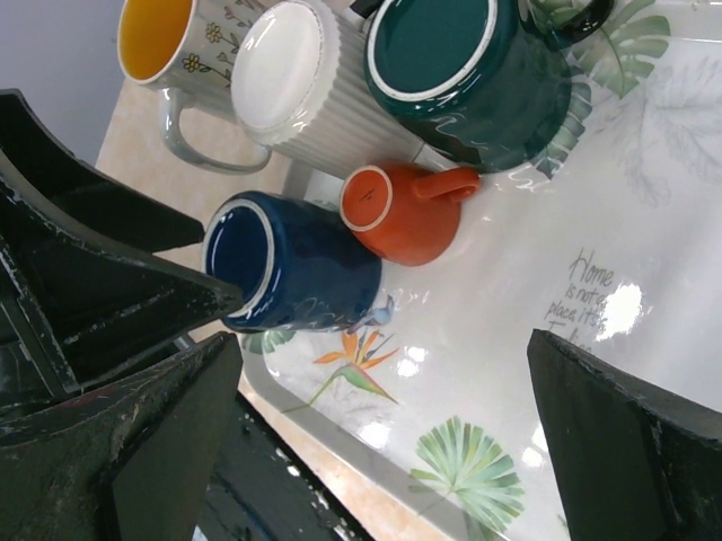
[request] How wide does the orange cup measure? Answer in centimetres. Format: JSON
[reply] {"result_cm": 7.3}
